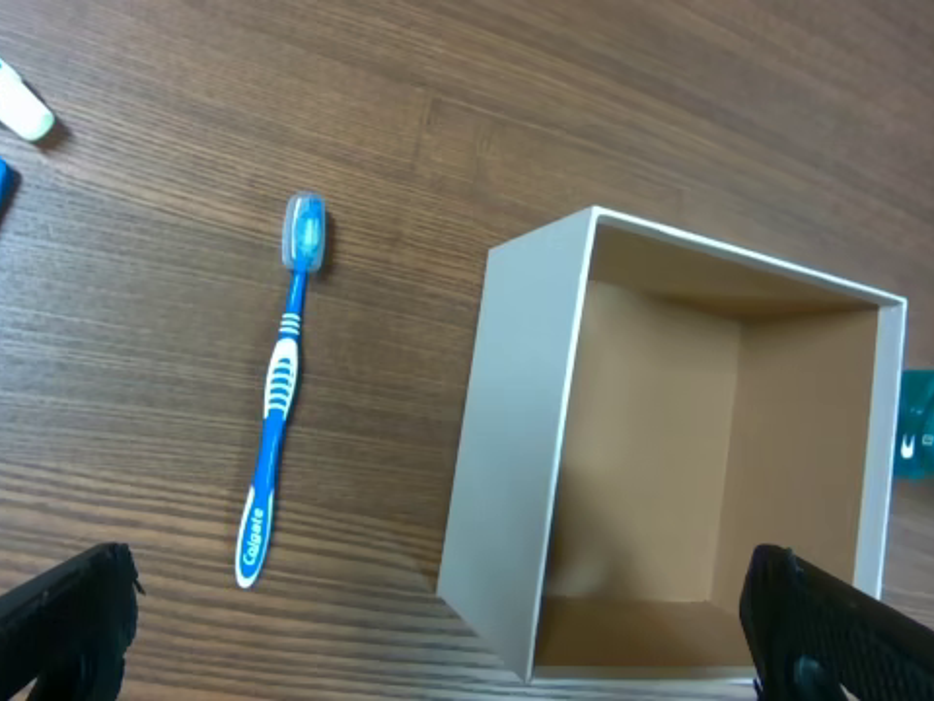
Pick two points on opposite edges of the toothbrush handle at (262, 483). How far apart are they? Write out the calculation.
True span ≈ 12.8 cm
Edges: (245, 587), (292, 315)
Apparent span = √((292 - 245)² + (587 - 315)²) = 276 px
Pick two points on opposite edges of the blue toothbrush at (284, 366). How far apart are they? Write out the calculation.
True span ≈ 18.2 cm
Edges: (254, 582), (310, 193)
Apparent span = √((310 - 254)² + (582 - 193)²) = 393 px
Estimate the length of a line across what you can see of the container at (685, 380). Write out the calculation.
True span ≈ 20.8 cm
Edges: (464, 428), (889, 493)
Apparent span = √((889 - 464)² + (493 - 428)²) = 430 px
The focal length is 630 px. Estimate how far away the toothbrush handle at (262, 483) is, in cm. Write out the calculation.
Distance from the camera = focal length × true span / apparent span = 630 × 12.8 / 276 = 29.2 cm
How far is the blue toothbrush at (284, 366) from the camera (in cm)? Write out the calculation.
Distance from the camera = focal length × true span / apparent span = 630 × 18.2 / 393 = 29.2 cm
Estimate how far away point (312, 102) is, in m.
0.315
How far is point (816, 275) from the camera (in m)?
0.289
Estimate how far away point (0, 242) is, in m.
0.268
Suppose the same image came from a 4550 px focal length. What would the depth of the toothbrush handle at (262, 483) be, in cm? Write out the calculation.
Distance from the camera = focal length × true span / apparent span = 4550 × 12.8 / 276 = 211.0 cm
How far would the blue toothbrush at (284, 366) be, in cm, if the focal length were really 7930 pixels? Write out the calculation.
Distance from the camera = focal length × true span / apparent span = 7930 × 18.2 / 393 = 367.2 cm
